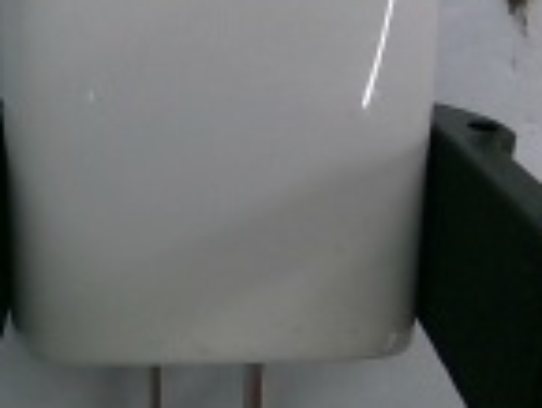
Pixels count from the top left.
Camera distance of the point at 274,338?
0.092 m
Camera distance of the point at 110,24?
0.080 m
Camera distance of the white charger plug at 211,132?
0.084 m
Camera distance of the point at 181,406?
0.122 m
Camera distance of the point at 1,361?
0.114 m
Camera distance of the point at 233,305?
0.090 m
